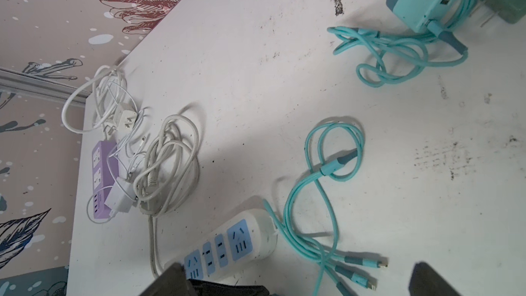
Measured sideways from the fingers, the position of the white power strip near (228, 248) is 8 centimeters left.
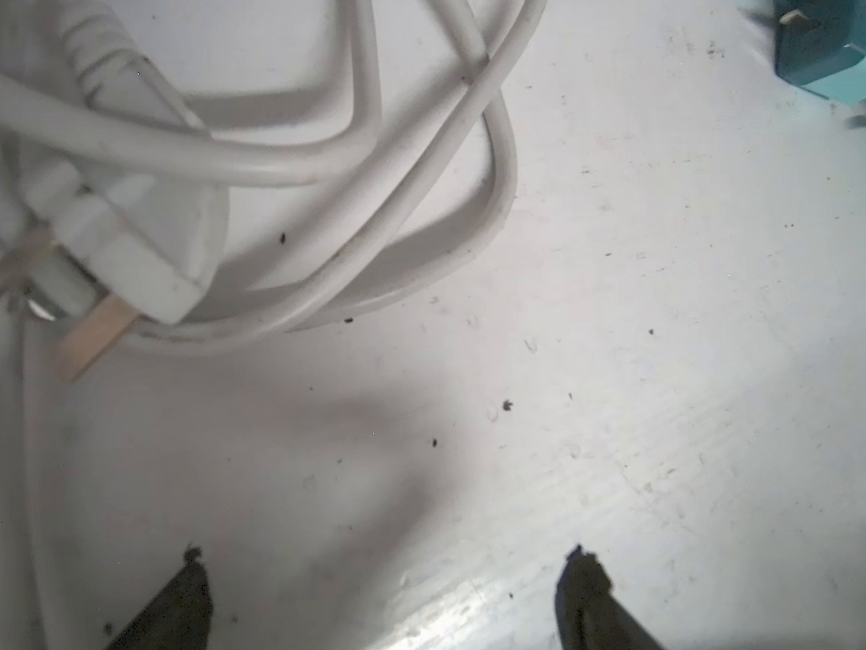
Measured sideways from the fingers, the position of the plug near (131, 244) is 4 centimeters left.
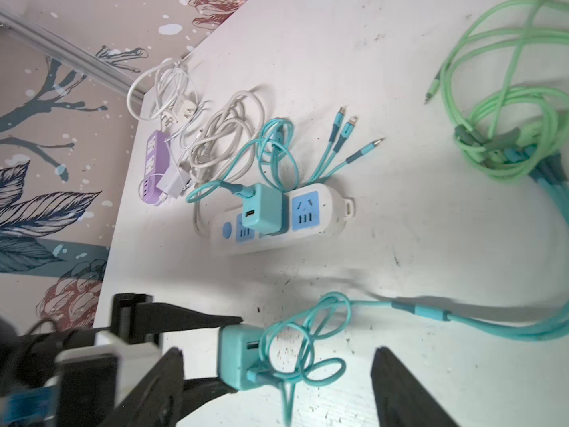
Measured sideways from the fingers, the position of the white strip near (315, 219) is 4 centimeters right.
